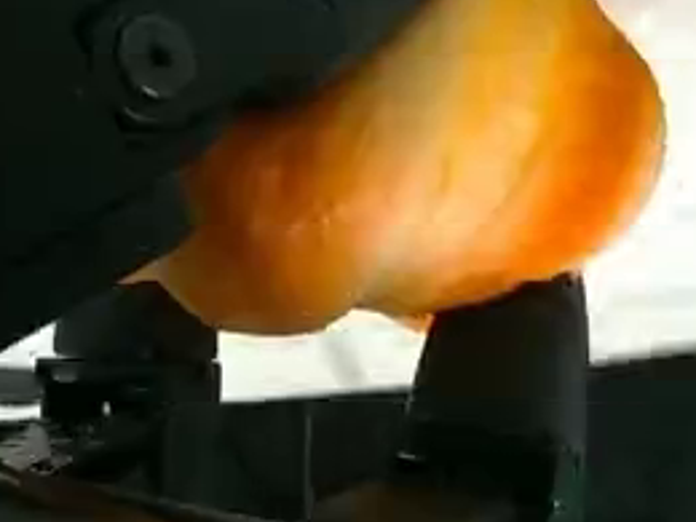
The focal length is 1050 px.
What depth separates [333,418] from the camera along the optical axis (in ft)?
2.25

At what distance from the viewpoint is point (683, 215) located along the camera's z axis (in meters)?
0.30

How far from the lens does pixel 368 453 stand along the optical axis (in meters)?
0.68

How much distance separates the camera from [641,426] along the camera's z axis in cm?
68.7

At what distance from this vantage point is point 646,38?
0.666 ft
